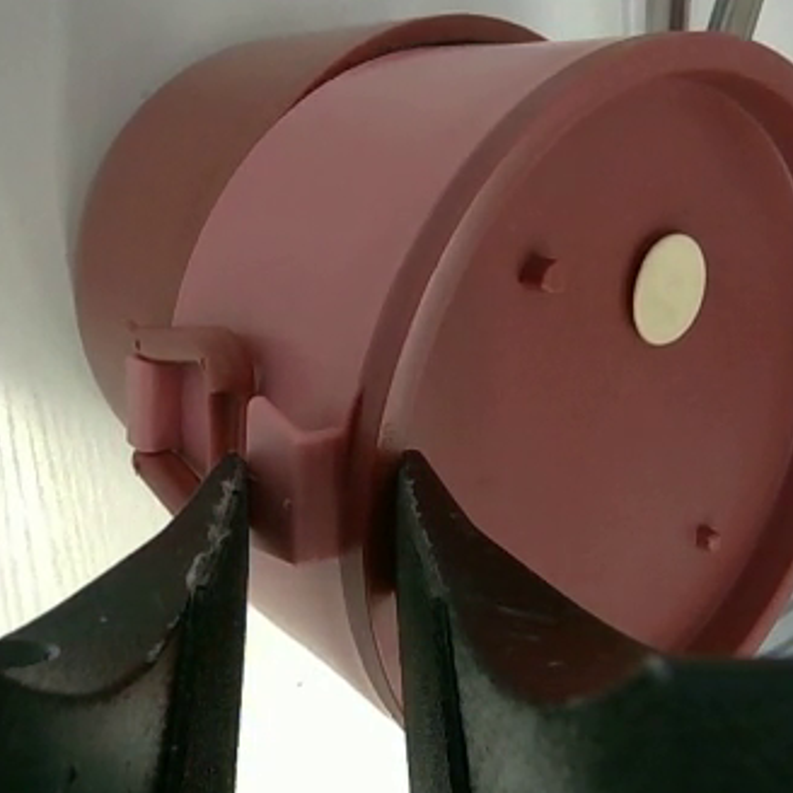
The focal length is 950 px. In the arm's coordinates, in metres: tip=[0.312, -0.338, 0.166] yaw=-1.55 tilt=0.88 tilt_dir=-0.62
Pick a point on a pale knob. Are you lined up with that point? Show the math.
Pale knob: pixel (670, 288)
Spot straight below the gripper: (317, 473)
Gap right in the image: about 0.072 m
Gap up in the image: about 0.025 m
Image right, in the arm's axes = (cos(yaw), sin(yaw)) = (cos(-1.55), sin(-1.55)) = (0.021, -1.000)
Image up, in the arm's axes = (-sin(yaw), cos(yaw)) = (1.000, 0.021)
Move = gap right * image right + gap up * image up = 0.072 * (0.021, -1.000) + 0.025 * (1.000, 0.021) = (0.027, -0.071) m
Target = tip + move = (0.312, -0.338) + (0.027, -0.071) = (0.339, -0.409) m
Length of the move = sqrt(0.027^2 + (-0.071)^2) = 0.076 m
Lined up (within 0.02 m)? 0.076 >= 0.02, so no
